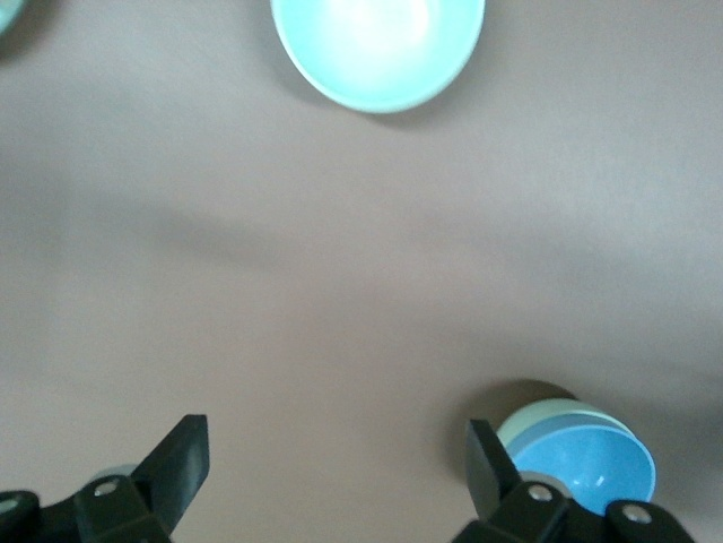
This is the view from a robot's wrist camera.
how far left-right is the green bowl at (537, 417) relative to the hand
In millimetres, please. Right by 156mm
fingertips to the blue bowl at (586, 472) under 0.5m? Yes
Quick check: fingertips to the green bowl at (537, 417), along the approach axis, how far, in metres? 0.200m
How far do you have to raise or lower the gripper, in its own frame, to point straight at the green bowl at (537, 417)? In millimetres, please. Down by 75mm
